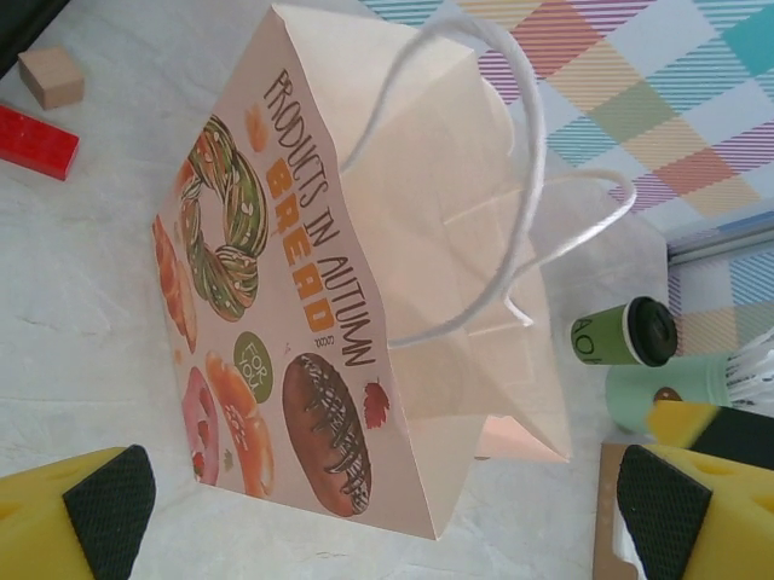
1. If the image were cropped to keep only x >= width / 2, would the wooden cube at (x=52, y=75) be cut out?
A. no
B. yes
B
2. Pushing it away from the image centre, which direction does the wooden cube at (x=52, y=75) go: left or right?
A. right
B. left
B
